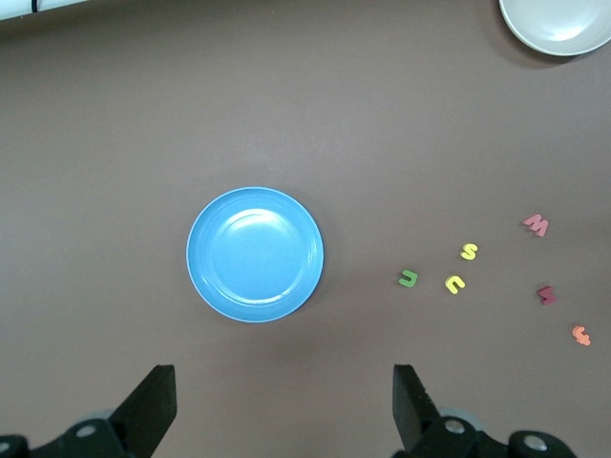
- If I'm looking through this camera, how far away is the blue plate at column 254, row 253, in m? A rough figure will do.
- Roughly 0.55 meters.
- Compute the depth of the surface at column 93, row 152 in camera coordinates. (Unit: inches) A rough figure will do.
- The depth is 22 inches.
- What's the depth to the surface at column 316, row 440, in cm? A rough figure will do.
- It's roughly 58 centimeters from the lens.
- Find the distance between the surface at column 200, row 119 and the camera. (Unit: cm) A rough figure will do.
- Close to 55 centimeters.
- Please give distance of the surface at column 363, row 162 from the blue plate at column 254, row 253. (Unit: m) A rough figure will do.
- Somewhere around 0.21 meters.
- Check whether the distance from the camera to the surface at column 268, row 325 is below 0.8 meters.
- Yes
